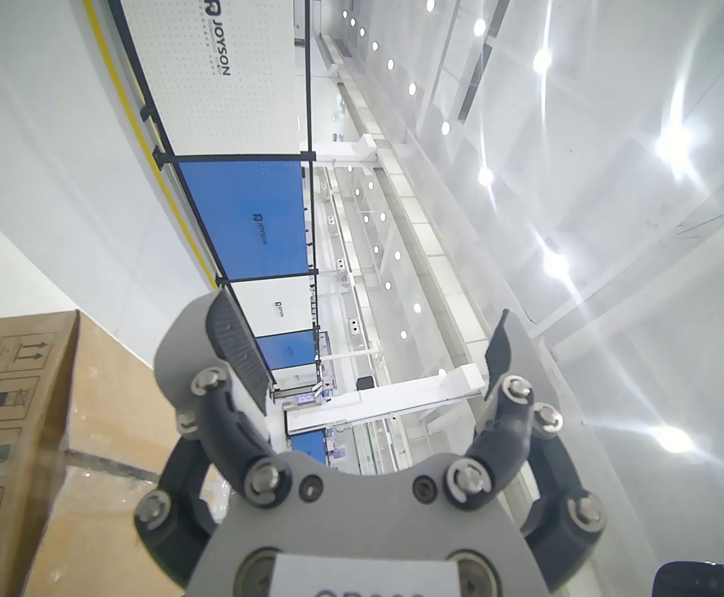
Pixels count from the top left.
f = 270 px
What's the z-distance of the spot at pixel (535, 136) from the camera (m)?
4.18 metres
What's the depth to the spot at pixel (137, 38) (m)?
1.37 metres
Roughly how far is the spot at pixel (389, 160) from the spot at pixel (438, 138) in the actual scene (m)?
1.65 metres
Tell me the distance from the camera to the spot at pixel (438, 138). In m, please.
6.28 metres
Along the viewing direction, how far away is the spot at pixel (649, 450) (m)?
3.22 metres
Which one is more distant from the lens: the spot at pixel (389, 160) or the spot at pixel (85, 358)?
the spot at pixel (389, 160)
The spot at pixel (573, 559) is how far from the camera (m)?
0.06 metres
